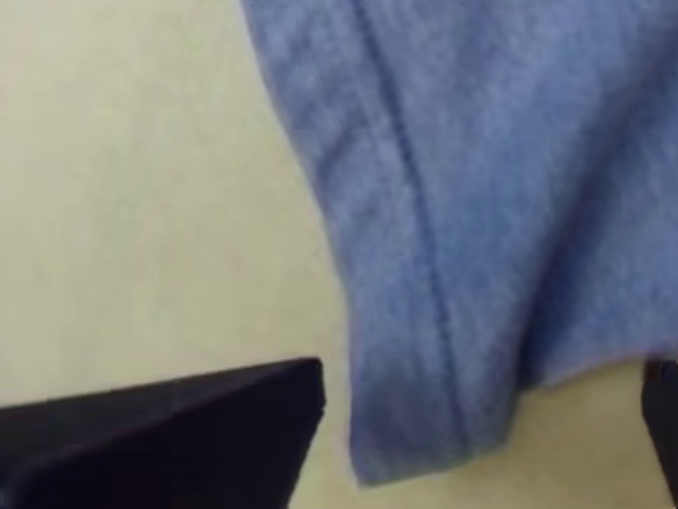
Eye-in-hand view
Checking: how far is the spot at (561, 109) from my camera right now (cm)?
Around 11.4 centimetres.
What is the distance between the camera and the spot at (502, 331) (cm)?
Roughly 12.2 centimetres from the viewpoint.
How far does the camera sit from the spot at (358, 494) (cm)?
15.4 centimetres.
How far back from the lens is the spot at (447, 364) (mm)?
Close to 128 millimetres.
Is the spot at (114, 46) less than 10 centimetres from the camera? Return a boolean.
False
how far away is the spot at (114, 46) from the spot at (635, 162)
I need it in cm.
Close to 12.6 centimetres.
